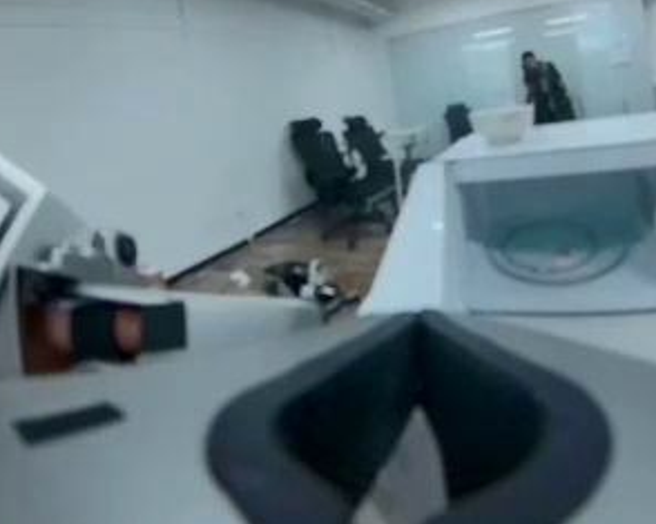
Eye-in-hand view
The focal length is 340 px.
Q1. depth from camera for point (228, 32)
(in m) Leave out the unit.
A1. 2.984

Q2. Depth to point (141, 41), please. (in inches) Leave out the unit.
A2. 94.7

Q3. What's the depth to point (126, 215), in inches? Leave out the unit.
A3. 105.0

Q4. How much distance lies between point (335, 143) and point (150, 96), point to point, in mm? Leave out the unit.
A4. 1764

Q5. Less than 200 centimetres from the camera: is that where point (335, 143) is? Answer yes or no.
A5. no

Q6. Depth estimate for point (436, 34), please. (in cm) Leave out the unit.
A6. 444.3

